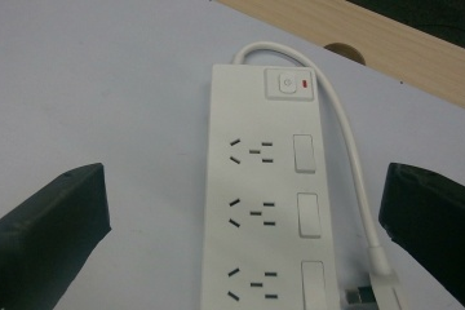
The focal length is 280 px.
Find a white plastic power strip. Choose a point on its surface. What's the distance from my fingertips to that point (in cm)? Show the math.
Where the fingertips would meet: at (238, 171), depth ≈ 11.2 cm
White plastic power strip: at (269, 256), depth ≈ 17.7 cm
Ahead = object depth - fingertip depth = 17.7 - 11.2 = 6.5 cm
Right of the fingertips ≈ 2.5 cm
Down from the fingertips ≈ 5.8 cm
Distance = sqrt(ahead^2 + right^2 + down^2) = sqrt(6.5^2 + 2.5^2 + 5.8^2) = 9.1 cm
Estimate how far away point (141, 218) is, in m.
0.208
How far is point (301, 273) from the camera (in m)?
0.174
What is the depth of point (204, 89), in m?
0.247
